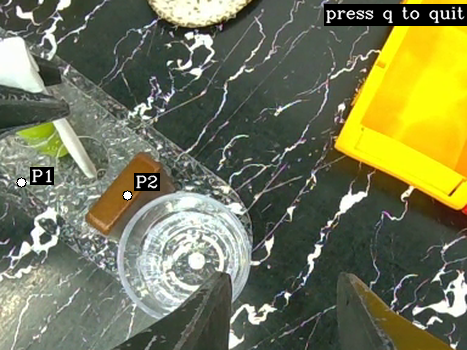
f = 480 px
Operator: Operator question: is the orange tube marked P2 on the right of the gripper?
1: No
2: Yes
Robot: 1: No
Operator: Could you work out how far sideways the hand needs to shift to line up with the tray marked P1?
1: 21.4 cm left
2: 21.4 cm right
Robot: 1: 21.4 cm left
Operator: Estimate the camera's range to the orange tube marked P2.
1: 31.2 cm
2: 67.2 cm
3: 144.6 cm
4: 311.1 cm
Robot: 1: 31.2 cm
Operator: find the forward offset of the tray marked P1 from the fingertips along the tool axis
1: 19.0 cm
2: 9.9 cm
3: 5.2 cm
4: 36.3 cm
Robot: 1: 19.0 cm
